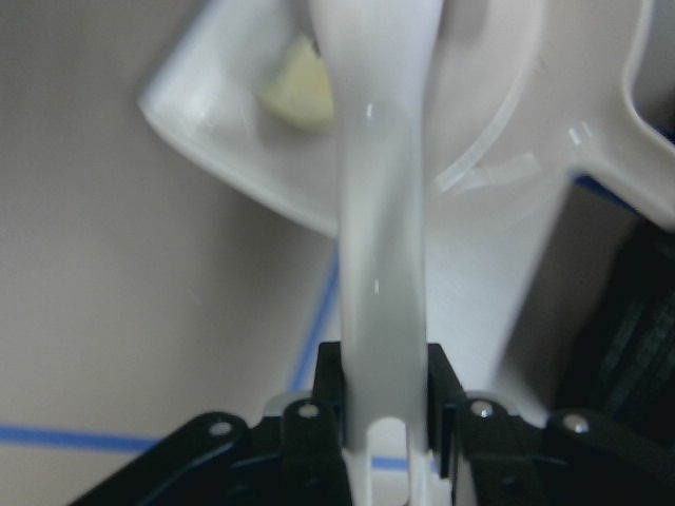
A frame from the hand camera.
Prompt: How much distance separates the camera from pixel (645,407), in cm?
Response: 33.3 cm.

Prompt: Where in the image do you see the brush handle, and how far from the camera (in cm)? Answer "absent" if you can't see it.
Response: (380,211), 13.7 cm

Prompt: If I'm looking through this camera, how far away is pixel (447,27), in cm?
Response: 28.1 cm.

